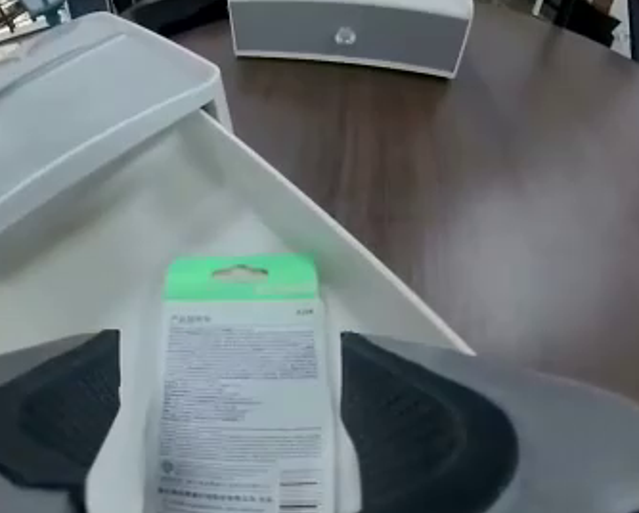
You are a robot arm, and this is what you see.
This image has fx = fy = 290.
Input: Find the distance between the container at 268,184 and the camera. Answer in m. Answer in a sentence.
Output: The container at 268,184 lies at roughly 0.129 m from the camera.
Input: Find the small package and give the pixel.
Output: 243,401
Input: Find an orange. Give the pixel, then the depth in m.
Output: I can't answer that: there isn't an orange in the photo.
